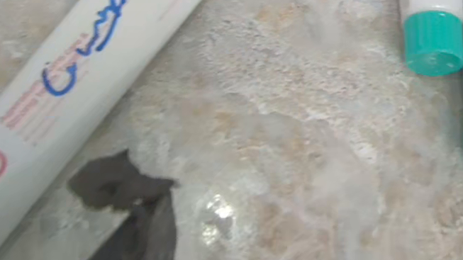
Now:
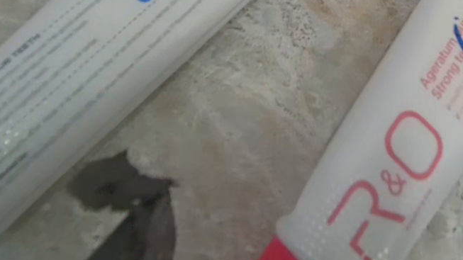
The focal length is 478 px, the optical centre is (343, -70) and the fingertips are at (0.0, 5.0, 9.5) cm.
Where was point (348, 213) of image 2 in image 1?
out of view
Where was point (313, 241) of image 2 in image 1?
out of view
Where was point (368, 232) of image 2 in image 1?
out of view
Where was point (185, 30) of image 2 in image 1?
out of view
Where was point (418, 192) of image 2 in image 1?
out of view
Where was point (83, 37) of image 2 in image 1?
out of view
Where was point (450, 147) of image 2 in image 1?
[14, 163]
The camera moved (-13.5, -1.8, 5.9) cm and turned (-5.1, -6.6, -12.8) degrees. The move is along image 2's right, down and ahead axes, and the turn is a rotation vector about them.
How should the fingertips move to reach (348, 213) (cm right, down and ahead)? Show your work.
Same point in image 1: out of view, so can't triangulate
Estimated depth ≈ 12.1 cm
Right of the camera ≈ 0.1 cm
Down from the camera ≈ 6.7 cm
From the fingertips = (right, down, depth) − fingertips = (0.1, 6.7, 12.1) − (0.0, 5.0, 9.5) = (0.1, 1.7, 2.6) cm
Between the fingers? no
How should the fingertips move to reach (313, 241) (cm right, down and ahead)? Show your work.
Same point in image 1: out of view, so can't triangulate
Estimated depth ≈ 11.7 cm
Right of the camera ≈ -0.7 cm
Down from the camera ≈ 7.1 cm
From the fingertips = (right, down, depth) − fingertips = (-0.7, 7.1, 11.7) − (0.0, 5.0, 9.5) = (-0.7, 2.1, 2.2) cm
Between the fingers? no
